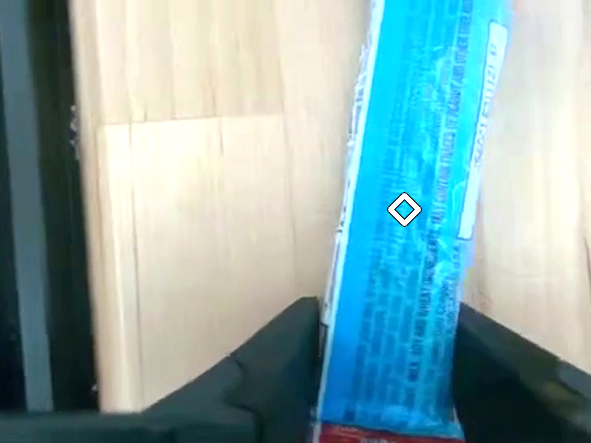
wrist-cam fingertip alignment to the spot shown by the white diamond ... Right: 0 cm, up: 3 cm
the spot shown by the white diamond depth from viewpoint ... 9 cm
